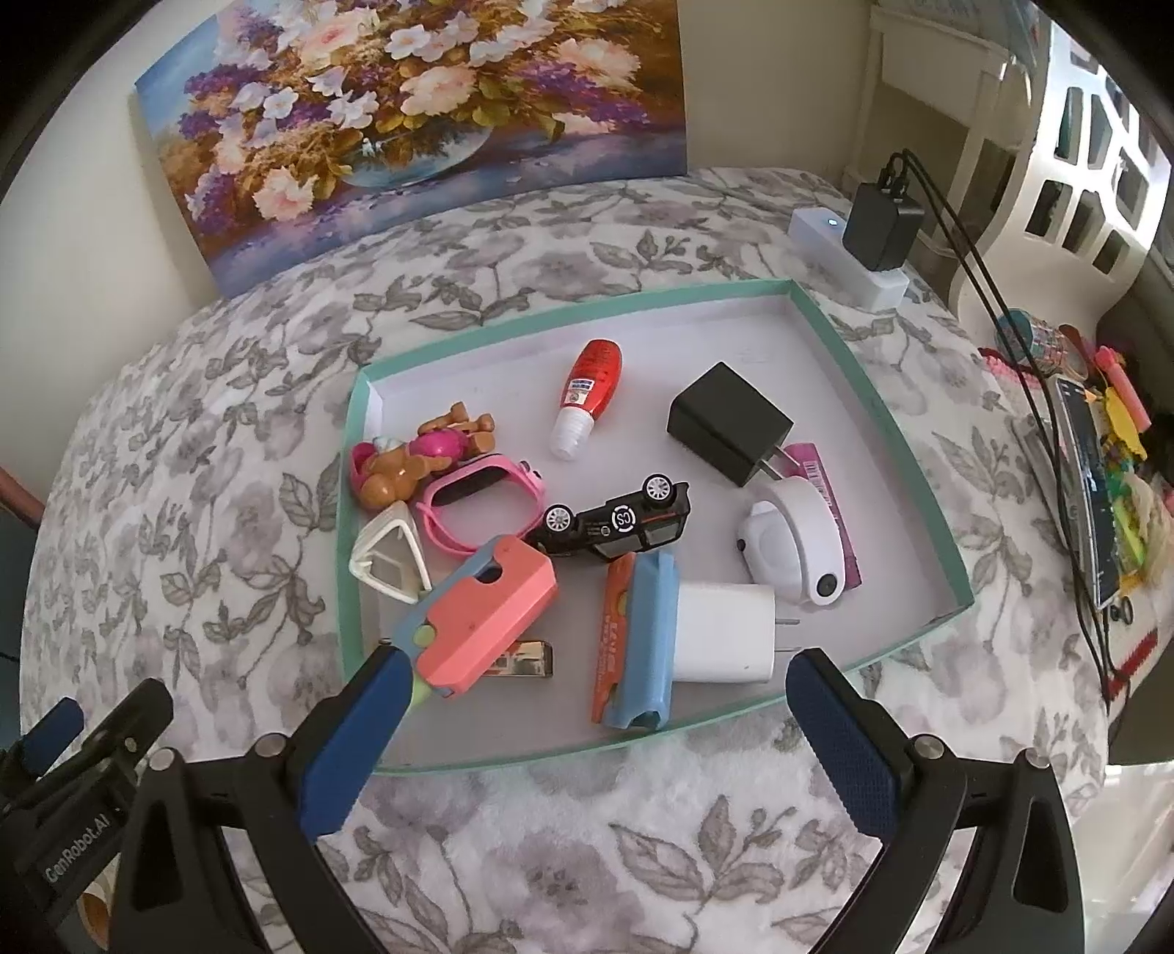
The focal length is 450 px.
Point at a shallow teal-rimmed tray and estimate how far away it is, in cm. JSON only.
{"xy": [837, 349], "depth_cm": 23.1}
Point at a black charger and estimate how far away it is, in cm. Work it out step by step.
Pixel: (726, 425)
Opposite edges: (684, 389), (774, 457)
Apparent size = √((774 - 684)² + (457 - 389)²) = 113 px
True size ≈ 5.5 cm
Distance = focal length · true size / apparent size = 450 · 5.5 / 113 = 21.9 cm
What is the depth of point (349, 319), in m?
0.316
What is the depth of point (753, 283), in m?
0.251
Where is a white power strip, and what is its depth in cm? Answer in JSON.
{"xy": [873, 286], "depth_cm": 26.3}
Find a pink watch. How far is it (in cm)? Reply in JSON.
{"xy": [477, 506], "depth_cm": 22.7}
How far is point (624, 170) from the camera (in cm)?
37.1
